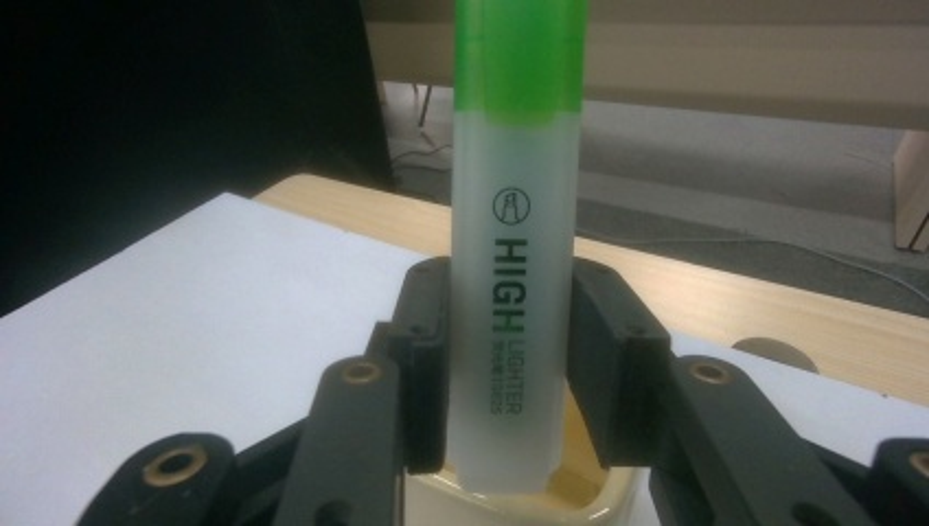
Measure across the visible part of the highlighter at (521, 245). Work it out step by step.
Actual span ≈ 2.2 cm
Edges: (452, 244), (571, 247)
Span in pixels = √((571 - 452)² + (247 - 244)²) = 119 px
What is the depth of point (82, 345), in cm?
35.7
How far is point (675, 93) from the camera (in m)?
1.389
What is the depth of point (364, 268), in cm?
39.5
